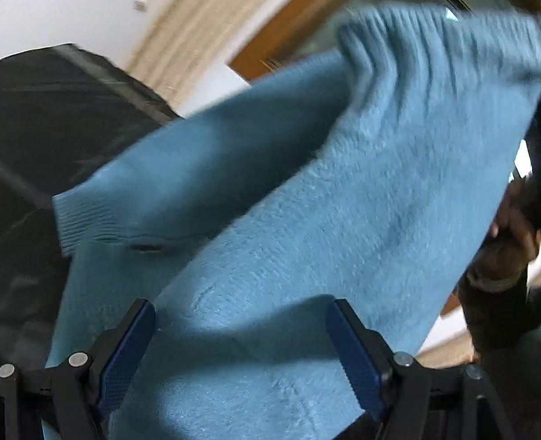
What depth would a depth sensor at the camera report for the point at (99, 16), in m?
The depth is 0.687 metres.

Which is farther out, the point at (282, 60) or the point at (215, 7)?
The point at (282, 60) is more distant.

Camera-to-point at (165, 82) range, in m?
That's 1.153 metres.

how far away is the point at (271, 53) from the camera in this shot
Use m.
Maybe 1.114 metres.

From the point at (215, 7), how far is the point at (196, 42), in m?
Around 0.191 metres.

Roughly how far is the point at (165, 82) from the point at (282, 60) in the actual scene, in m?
About 0.567 metres.

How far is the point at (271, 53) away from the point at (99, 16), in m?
Somewhere around 0.771 metres.

